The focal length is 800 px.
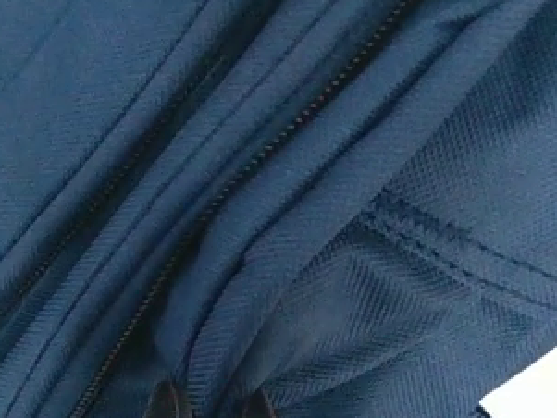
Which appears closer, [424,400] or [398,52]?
[398,52]

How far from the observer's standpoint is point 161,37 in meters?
0.137

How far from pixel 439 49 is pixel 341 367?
5.6 cm

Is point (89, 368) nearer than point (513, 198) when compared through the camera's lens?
No

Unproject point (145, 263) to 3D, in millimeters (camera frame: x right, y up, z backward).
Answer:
(-25, -10, -145)

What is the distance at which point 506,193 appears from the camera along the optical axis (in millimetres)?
136

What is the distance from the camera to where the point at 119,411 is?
165 millimetres

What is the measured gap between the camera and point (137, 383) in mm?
161

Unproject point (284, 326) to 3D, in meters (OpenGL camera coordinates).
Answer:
(0.001, -0.020, -0.130)

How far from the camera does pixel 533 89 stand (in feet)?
0.428

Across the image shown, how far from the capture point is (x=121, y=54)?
14.3cm

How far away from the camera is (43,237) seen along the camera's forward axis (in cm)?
15.2

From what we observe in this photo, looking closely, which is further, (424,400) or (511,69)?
(424,400)

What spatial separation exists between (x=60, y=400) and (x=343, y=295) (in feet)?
0.215

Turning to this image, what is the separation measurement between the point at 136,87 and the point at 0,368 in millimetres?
69

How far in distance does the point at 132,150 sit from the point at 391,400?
68mm

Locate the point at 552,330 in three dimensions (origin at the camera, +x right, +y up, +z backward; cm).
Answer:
(4.9, -2.2, -14.6)

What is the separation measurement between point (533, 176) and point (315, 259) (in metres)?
0.038

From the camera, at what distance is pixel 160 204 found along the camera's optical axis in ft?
0.454

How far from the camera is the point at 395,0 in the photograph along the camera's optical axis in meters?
0.128
